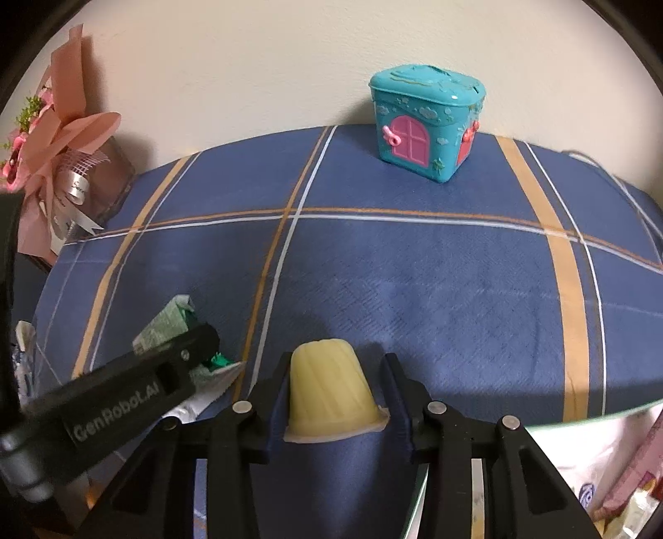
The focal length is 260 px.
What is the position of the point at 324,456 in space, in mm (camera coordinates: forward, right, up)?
(112, -6, -85)

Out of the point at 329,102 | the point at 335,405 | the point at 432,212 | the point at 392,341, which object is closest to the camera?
the point at 335,405

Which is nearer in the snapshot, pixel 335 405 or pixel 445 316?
pixel 335 405

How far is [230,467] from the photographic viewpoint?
49 millimetres

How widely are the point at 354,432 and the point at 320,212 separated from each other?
0.151 metres

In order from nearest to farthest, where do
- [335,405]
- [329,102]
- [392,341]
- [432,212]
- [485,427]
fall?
1. [485,427]
2. [335,405]
3. [392,341]
4. [432,212]
5. [329,102]

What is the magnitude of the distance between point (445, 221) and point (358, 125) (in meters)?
0.173

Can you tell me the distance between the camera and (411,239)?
160mm

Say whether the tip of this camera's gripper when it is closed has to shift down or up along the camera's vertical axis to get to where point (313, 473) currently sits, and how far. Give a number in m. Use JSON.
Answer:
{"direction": "down", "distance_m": 0.058}

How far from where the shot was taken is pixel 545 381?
0.103 m

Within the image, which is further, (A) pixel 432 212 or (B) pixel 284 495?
(A) pixel 432 212

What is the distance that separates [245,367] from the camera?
0.140 m

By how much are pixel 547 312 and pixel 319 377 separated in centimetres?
14.3

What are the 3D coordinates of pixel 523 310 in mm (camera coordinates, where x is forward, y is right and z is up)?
(124, 114, -11)

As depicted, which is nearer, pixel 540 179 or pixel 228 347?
pixel 228 347

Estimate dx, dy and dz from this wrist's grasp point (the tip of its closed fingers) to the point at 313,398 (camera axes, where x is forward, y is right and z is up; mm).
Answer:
(-40, -9, -3)

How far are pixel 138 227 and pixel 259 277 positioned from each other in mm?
218

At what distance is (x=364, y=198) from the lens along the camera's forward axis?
0.606 feet

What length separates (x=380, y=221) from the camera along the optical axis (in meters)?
0.171

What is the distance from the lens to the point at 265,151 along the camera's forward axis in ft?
0.814

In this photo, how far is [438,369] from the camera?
0.397 ft

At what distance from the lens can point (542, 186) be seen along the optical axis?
0.167m

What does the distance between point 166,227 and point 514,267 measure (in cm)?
31.1

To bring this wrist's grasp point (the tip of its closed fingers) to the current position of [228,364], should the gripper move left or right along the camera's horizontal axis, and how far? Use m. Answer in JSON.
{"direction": "left", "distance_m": 0.063}

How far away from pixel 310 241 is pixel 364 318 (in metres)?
0.067

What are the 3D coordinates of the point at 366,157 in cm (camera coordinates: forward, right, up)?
(21.2, 2.9, 12.4)

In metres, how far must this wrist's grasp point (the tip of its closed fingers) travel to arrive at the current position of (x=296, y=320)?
0.036
